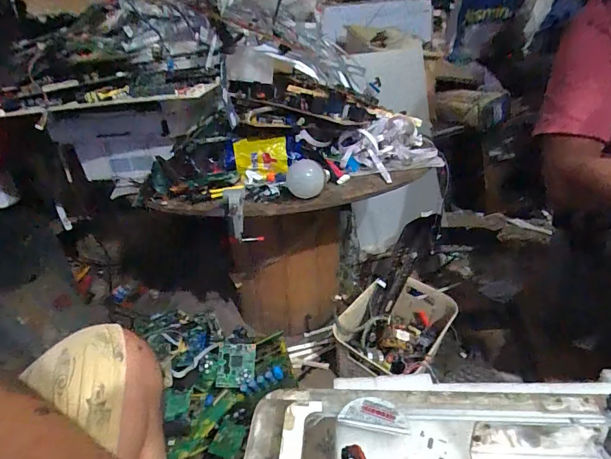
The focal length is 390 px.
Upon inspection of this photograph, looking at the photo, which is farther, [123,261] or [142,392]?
[123,261]

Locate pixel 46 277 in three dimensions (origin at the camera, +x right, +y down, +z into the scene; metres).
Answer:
(-0.725, 0.136, 1.103)

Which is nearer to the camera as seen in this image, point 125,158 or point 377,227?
point 125,158

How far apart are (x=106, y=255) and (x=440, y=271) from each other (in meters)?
1.10

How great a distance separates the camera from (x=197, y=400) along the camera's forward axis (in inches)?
33.20

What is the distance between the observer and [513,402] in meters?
0.50

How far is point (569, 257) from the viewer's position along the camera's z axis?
110.9cm

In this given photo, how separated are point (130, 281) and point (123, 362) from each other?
39.34 inches

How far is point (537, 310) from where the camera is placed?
1.03 m

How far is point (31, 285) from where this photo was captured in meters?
1.08

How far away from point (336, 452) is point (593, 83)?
76.2 cm

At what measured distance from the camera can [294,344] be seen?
100.2cm

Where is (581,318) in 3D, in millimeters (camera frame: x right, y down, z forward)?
(635, 206, 906)

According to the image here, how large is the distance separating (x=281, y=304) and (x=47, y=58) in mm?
695

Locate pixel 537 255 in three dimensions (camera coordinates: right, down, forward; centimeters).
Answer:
(71.8, 8.0, 121.5)

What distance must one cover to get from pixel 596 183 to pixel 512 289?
1.803 ft

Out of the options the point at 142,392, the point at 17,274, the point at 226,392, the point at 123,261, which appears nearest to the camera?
the point at 142,392

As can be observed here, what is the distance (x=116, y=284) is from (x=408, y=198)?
3.503 ft

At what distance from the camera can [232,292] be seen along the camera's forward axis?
1285 millimetres

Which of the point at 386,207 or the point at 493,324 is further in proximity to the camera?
the point at 386,207

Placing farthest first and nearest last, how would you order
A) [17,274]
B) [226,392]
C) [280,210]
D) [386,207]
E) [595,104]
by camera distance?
[386,207]
[17,274]
[226,392]
[595,104]
[280,210]

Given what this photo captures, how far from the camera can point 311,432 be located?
0.47 m

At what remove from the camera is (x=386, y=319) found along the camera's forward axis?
89.8 centimetres
